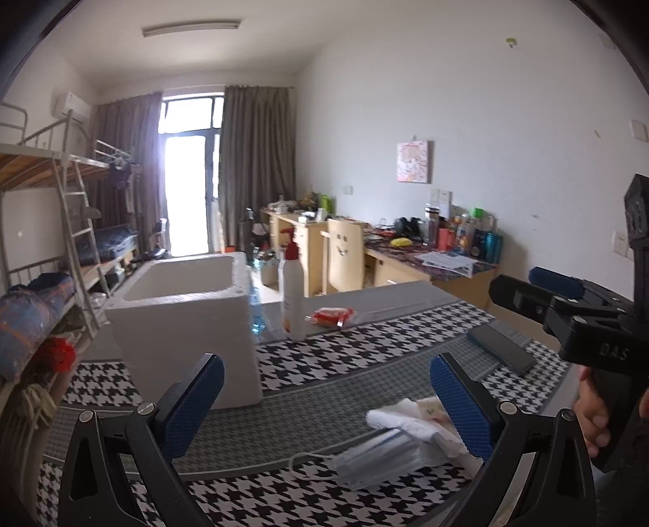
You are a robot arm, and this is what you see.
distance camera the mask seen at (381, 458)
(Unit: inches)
The distance from the camera to the mask seen at (381, 458) is 7.3 in.
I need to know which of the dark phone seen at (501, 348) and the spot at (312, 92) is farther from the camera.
Checking the dark phone seen at (501, 348) against the spot at (312, 92), the farther from the camera turns out to be the spot at (312, 92).
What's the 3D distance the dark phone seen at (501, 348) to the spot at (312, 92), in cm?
The segment joining the dark phone seen at (501, 348) and the spot at (312, 92) has a length of 366.3 cm.
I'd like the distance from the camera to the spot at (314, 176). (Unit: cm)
The camera is separated from the spot at (314, 176) by 301.3 cm.
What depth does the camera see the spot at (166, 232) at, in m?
The distance from the camera to the spot at (166, 232) is 3.194 m.
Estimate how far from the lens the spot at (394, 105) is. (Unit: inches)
The z-distance from the camera to the spot at (394, 105) is 60.0 in.
